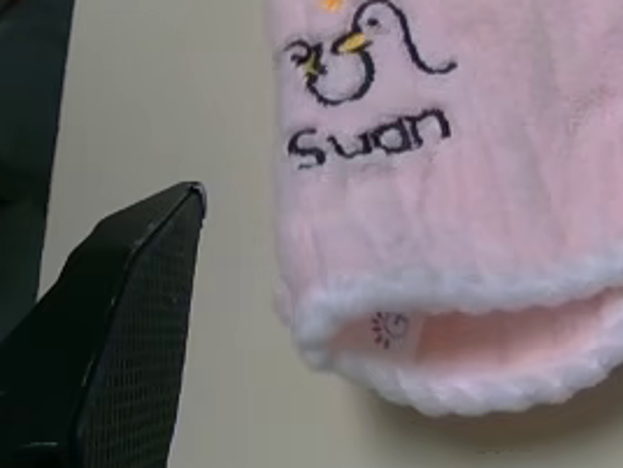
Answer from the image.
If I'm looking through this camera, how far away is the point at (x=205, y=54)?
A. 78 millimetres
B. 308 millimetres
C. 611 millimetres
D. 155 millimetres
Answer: B.
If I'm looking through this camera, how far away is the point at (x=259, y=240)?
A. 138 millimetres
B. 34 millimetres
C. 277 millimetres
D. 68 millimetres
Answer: C.
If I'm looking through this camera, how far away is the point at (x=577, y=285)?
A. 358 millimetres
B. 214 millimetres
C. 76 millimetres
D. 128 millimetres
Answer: B.
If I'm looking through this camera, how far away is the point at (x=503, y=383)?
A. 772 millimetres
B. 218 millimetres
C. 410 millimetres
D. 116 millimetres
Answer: B.
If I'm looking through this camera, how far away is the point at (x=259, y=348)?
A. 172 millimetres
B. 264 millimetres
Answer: B.
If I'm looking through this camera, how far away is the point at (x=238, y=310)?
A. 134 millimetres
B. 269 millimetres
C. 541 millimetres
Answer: B.
